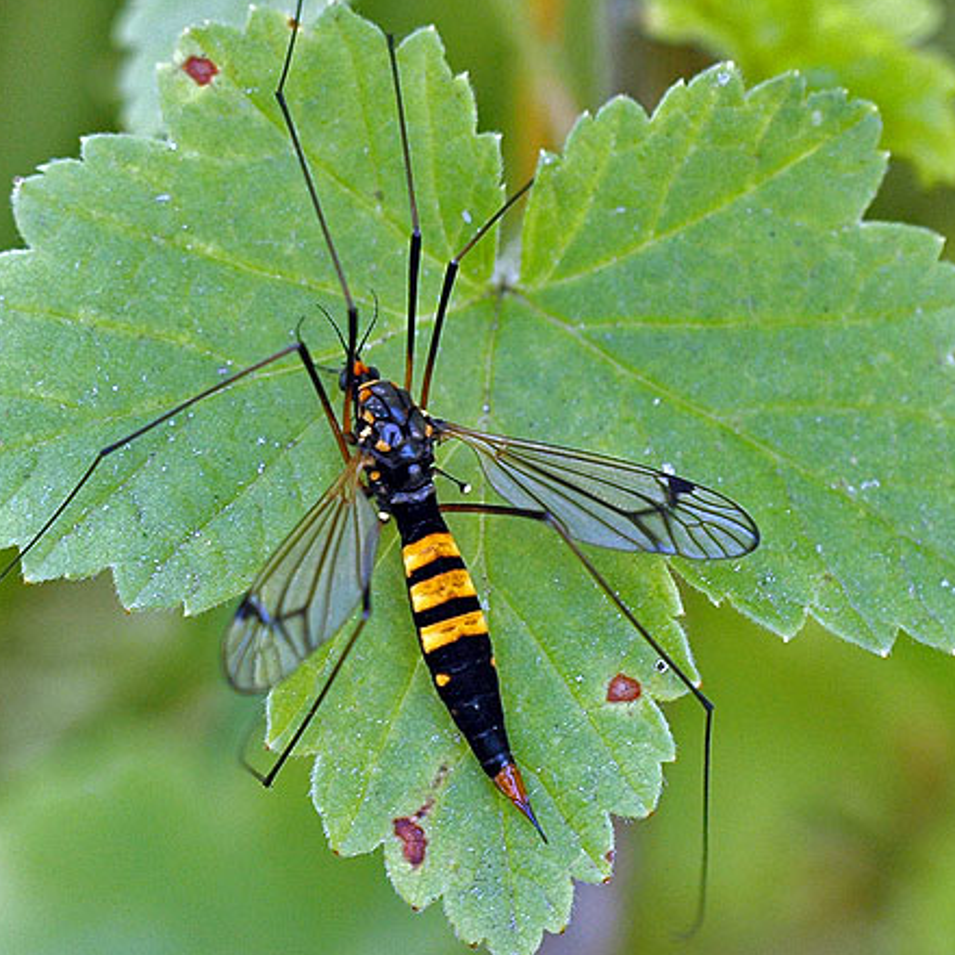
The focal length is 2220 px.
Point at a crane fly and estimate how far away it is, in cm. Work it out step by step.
Position in the image: (417, 515)
Edges: (278, 81), (704, 871)
Size in the image = sqrt((704 - 278)^2 + (871 - 81)^2) = 898 px
True size ≈ 3.7 cm
Distance from the camera = focal length * true size / size in the image = 2220 * 3.7 / 898 = 9.1 cm
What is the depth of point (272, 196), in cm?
9.1
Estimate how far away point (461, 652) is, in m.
0.088
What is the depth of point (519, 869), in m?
0.085
